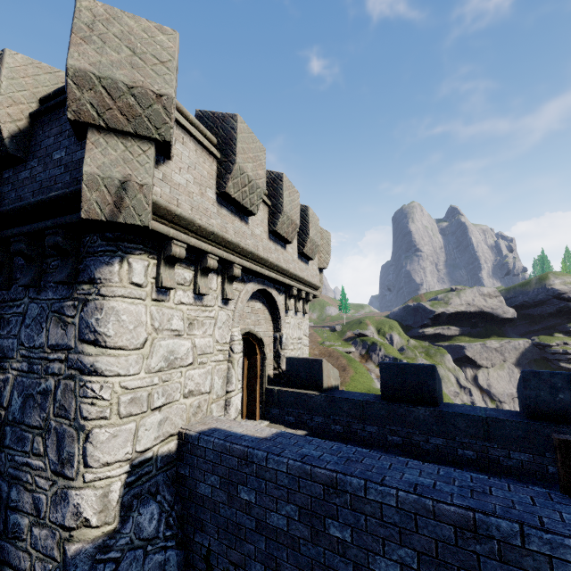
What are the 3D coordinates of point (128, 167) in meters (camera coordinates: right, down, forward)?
(-2.33, -1.75, 4.23)

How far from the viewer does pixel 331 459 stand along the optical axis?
409 cm

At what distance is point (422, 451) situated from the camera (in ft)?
21.9

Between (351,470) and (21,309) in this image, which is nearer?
(351,470)

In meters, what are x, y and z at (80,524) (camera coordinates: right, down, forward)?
(-2.87, 3.35, 4.00)

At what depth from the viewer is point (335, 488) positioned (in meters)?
3.70

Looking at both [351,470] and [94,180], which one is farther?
[94,180]

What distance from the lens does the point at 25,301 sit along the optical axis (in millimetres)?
5230

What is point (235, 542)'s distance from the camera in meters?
4.41

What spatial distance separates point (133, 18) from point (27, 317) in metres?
5.21

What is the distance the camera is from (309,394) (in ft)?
27.5

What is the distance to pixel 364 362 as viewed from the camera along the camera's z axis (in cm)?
5706

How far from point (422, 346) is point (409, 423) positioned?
2602 inches

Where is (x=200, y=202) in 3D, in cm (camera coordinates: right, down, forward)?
(-169, -165, 565)

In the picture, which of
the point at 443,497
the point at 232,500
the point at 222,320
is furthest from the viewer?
the point at 222,320

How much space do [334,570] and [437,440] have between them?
4122 mm

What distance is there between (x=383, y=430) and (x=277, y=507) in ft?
13.2

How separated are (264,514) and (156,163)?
18.6 ft

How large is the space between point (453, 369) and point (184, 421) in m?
66.2

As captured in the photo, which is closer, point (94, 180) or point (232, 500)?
point (94, 180)

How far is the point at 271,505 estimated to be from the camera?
4156 mm

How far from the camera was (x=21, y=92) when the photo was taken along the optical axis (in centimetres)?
495

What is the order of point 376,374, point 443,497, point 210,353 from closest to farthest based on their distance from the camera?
point 443,497, point 210,353, point 376,374
